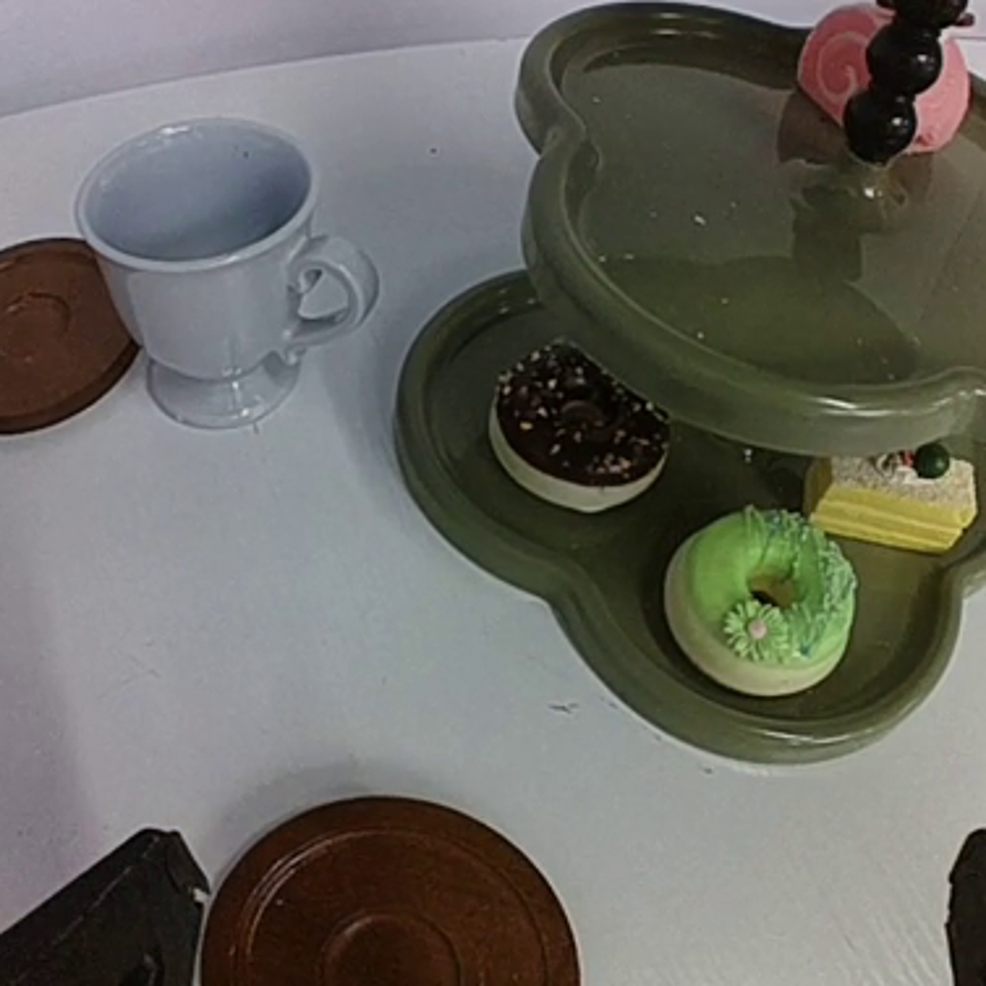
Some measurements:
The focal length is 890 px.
Measured from the fingertips, the brown coaster near <24, 343> is 13.8 in away.
In the pointing direction, the distance still to close between the jaws and the chocolate doughnut is 9.2 in.
